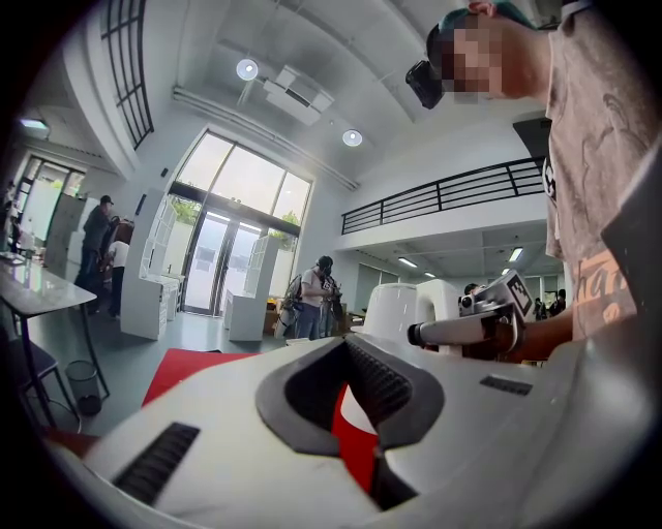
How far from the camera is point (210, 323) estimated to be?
2096mm

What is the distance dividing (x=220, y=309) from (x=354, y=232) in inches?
139.01

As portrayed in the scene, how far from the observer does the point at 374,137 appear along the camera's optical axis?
3.40m

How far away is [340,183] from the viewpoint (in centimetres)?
443.0

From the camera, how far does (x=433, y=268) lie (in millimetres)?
4966

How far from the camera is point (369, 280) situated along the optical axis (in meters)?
5.42

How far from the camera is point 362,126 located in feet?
10.31

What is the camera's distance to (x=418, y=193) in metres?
2.93

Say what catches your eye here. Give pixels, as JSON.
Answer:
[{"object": "kettle", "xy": [398, 311]}]

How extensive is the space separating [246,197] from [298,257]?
6.056 ft

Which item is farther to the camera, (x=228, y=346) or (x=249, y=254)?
(x=249, y=254)

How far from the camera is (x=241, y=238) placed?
305.0cm

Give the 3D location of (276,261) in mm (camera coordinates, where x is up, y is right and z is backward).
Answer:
(23, -1349, -3527)

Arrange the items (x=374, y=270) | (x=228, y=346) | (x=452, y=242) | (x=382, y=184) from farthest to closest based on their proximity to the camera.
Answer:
(x=374, y=270) → (x=382, y=184) → (x=452, y=242) → (x=228, y=346)

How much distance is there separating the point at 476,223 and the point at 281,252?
3874 millimetres

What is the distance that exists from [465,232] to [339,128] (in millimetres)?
3771

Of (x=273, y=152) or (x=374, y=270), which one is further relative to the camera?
(x=374, y=270)

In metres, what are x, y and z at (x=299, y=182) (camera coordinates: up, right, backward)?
(2.216, -0.955, -3.947)
